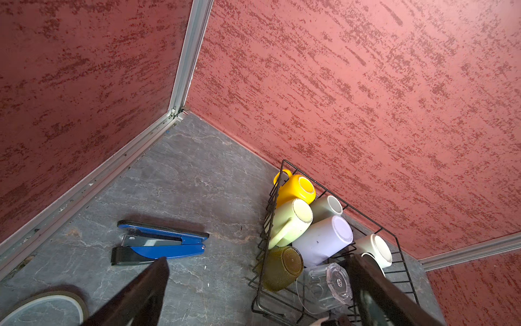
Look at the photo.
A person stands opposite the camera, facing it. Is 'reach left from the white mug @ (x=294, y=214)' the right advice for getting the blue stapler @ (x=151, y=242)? No.
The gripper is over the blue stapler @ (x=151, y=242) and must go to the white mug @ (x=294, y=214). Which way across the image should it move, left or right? Right.
